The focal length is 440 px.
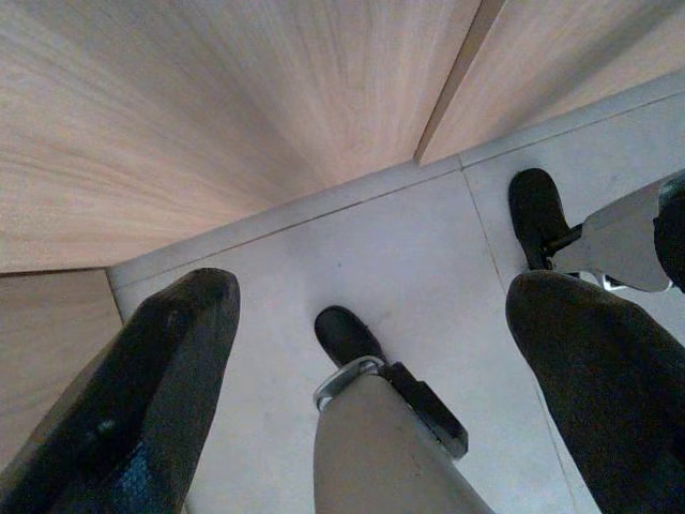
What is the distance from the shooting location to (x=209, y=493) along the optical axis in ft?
2.206

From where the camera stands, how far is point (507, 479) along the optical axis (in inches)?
25.86

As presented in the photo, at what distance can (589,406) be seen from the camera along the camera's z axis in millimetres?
74

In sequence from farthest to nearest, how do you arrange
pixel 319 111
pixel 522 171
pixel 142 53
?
pixel 522 171
pixel 319 111
pixel 142 53

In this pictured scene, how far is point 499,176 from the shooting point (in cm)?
64.4

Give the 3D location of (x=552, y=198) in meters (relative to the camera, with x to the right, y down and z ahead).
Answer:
(0.299, -0.077, 0.616)

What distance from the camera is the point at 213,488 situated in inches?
26.47

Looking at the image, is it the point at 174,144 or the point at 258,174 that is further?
the point at 258,174

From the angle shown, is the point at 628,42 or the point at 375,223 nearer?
the point at 628,42

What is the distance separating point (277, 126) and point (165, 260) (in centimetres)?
42.7

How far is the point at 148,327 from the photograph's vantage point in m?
0.068

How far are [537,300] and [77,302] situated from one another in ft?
2.009

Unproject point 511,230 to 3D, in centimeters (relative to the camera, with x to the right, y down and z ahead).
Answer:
(25.2, -3.3, 65.2)

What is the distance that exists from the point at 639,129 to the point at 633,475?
2.396 feet

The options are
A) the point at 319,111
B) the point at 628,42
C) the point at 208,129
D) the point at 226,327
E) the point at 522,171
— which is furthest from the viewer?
the point at 522,171

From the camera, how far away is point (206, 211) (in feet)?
1.645

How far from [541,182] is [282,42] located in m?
0.528

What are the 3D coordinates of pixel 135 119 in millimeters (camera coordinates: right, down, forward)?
(-106, -68, 221)

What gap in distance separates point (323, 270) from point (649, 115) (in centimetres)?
53.4

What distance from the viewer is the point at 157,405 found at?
0.197 feet

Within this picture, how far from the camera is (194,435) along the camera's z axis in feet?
0.246

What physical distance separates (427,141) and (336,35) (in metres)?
0.313

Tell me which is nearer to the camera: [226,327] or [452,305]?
[226,327]
